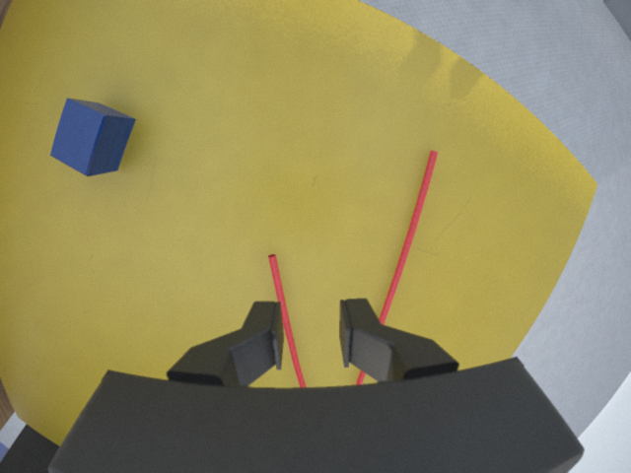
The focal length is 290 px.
Query: Report the depth value at the block @ (91, 137). Answer in centimeters. A rough figure will do. Return JSON.
Result: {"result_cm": 13}
Query: depth of point (495, 51)
Answer in centimeters. A rough figure will do. Return JSON.
Result: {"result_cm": 82}
Query: Distance between the block @ (91, 137) and point (353, 381) please
Answer in centimeters. A rough figure will do. Return JSON.
Result: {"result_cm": 28}
Query: Looking at this photo, what's the depth of point (353, 381)? Answer in centimeters. A rough figure will do. Return JSON.
Result: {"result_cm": 24}
Query: Which is further off, point (623, 298) or point (93, 125)? Return JSON.
Result: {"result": "point (623, 298)"}
Query: Assess if point (478, 194) is at a larger distance from the camera than point (406, 58). Return JSON.
Result: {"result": true}
Query: Range to point (389, 59)? Answer in centimeters. A rough figure will do. Return JSON.
Result: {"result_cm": 17}
Query: Work out how far point (478, 194) is from point (623, 298). Answer in centimeters. A rough figure will do. Return JSON.
Result: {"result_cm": 259}
